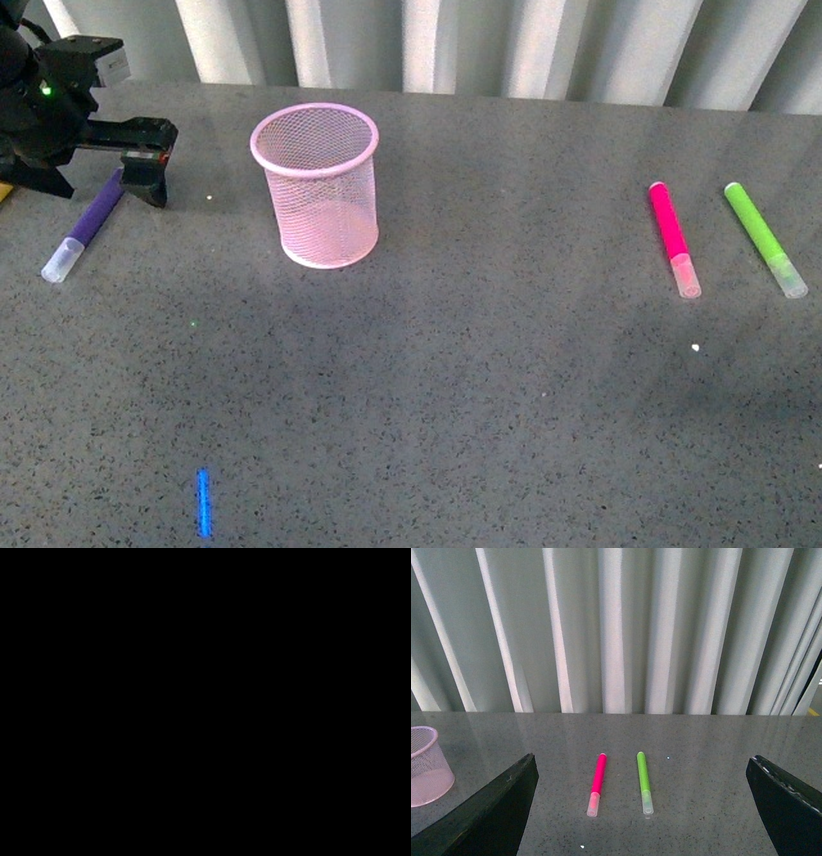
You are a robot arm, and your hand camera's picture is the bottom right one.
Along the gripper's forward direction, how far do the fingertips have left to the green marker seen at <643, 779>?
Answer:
around 0.242 metres
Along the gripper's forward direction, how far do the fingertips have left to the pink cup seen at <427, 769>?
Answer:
around 0.208 metres
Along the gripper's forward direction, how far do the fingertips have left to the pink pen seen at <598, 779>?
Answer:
around 0.240 metres
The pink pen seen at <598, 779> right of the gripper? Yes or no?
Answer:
no
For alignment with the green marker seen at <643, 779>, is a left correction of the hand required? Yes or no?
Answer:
no
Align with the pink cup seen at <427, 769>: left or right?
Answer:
left
